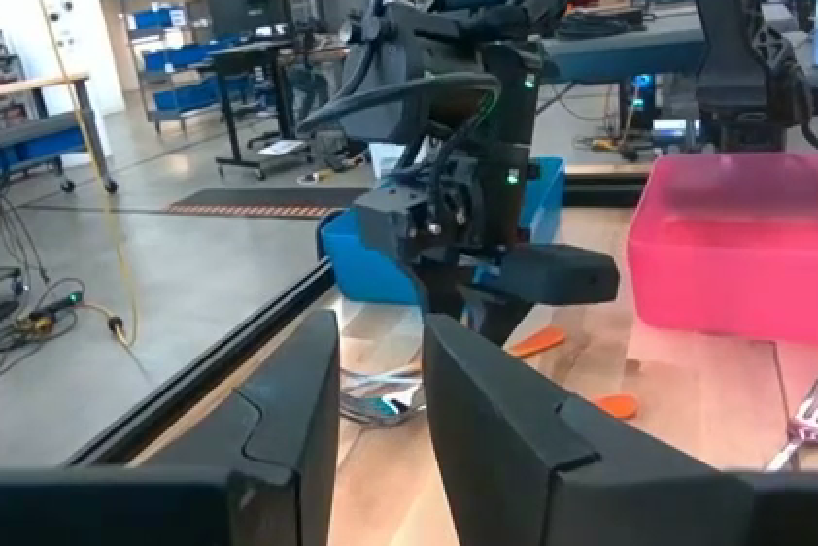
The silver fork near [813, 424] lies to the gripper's right.
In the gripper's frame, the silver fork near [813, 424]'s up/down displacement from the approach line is 0.160 m down.
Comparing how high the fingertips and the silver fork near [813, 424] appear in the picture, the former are higher.
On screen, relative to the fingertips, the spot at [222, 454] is lower.
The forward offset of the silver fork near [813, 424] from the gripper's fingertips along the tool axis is 0.187 m.
